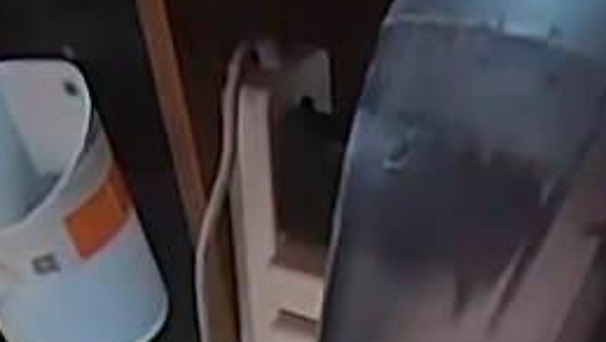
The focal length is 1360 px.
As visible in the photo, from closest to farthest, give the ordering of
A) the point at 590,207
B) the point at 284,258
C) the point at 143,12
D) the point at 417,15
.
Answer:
the point at 590,207
the point at 417,15
the point at 143,12
the point at 284,258

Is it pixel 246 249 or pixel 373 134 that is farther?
pixel 246 249

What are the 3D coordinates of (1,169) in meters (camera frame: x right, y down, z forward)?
(-0.163, -0.001, 0.748)

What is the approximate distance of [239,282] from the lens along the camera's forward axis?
763 millimetres

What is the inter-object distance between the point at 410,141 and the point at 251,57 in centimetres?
50.2

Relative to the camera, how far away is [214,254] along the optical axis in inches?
29.58

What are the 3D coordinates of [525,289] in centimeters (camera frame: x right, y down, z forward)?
(3.7, 2.0, 22.4)

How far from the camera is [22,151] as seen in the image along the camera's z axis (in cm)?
74.5

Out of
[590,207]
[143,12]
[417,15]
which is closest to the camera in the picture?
[590,207]

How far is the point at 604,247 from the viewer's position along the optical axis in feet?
0.721

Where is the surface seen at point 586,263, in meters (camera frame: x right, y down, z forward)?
(0.047, 0.015, 0.222)

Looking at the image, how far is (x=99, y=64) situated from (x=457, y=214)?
1.620 feet

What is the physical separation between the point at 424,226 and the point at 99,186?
1.581ft

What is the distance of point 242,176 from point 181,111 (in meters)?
0.051

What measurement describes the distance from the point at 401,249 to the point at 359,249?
0.034 feet

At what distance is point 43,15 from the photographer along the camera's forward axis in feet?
2.298

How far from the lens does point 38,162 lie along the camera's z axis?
751 mm

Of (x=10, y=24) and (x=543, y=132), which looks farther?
(x=10, y=24)

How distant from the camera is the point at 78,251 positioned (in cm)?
69.8

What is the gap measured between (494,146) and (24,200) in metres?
0.562

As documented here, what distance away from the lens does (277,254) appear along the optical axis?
2.450ft

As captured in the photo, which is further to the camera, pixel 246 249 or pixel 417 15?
pixel 246 249

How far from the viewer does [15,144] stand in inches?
29.26
